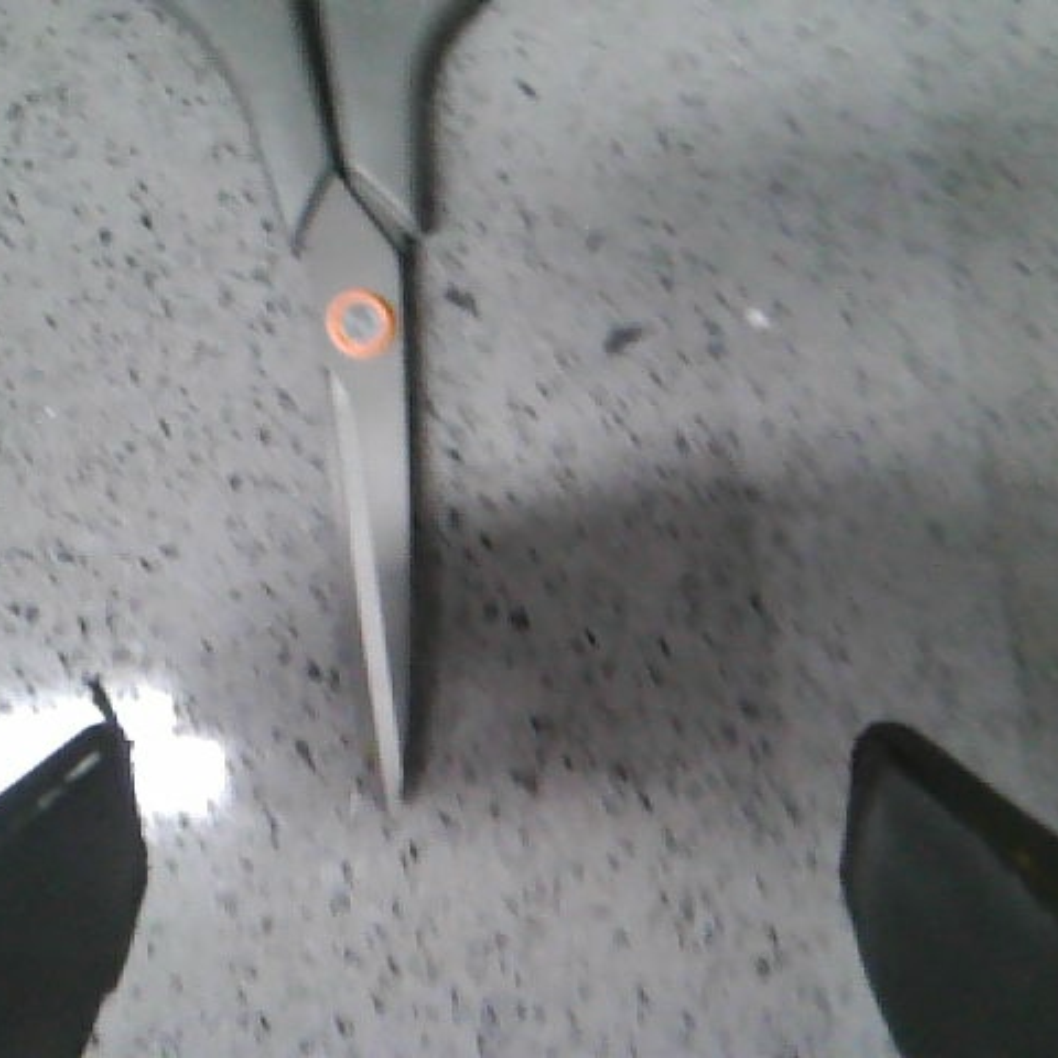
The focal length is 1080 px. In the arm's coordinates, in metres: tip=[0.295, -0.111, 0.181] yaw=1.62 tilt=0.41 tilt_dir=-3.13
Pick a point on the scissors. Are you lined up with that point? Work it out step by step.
Scissors: at (331, 76)
Going straight down, the gripper lands at: (503, 708)
Gap right in the picture ~ -0.027 m
Gap up in the picture ~ 0.108 m
Picture right, in the arm's axes = (cos(yaw), sin(yaw)) = (cos(1.62), sin(1.62)) = (-0.049, 0.999)
Picture up, in the arm's axes = (-sin(yaw), cos(yaw)) = (-0.999, -0.049)
Move = gap right * picture right + gap up * picture up = -0.027 * (-0.049, 0.999) + 0.108 * (-0.999, -0.049) = (-0.107, -0.032) m
New position = tip + move = (0.295, -0.111) + (-0.107, -0.032) = (0.188, -0.143) m
Length of the move = sqrt((-0.107)**2 + (-0.032)**2) = 0.112 m
Lined up (within 0.02 m)? 0.112 >= 0.02, so no
